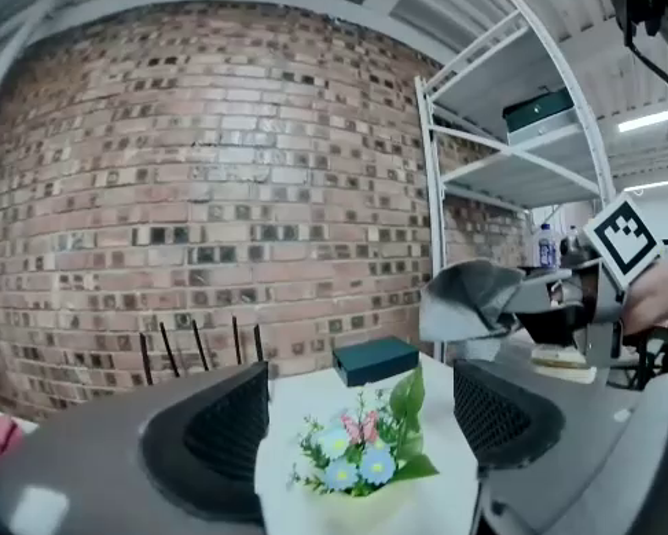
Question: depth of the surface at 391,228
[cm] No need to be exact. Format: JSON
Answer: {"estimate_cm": 73}

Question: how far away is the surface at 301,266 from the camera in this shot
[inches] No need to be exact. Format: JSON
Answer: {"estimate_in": 25}

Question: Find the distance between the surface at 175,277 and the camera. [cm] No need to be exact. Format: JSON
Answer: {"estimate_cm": 52}

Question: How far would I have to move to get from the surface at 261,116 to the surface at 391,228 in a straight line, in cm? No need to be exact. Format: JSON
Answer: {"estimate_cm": 59}

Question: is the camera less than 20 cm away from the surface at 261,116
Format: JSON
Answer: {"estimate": false}

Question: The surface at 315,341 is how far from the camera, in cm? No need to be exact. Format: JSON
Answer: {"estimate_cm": 64}

